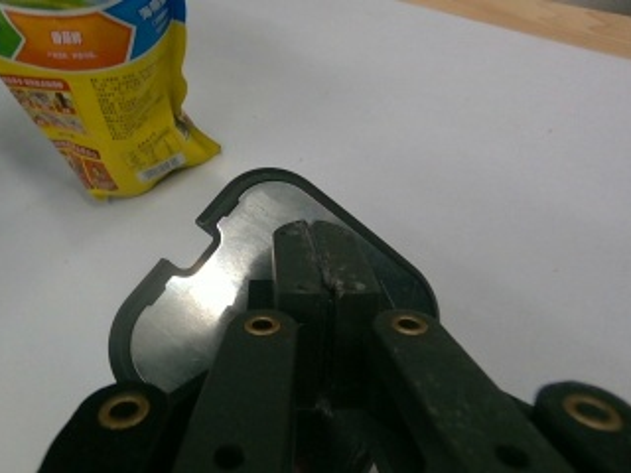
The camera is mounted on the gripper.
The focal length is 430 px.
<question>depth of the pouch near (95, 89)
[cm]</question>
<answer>21.9 centimeters.</answer>
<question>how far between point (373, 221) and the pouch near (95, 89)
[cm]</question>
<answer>17.2 centimeters.</answer>
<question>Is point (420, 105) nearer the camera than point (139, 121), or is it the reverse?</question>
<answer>Point (139, 121).</answer>
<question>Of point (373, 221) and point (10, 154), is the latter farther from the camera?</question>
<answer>Yes.</answer>
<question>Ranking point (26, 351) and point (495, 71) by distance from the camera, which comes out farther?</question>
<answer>Point (495, 71).</answer>
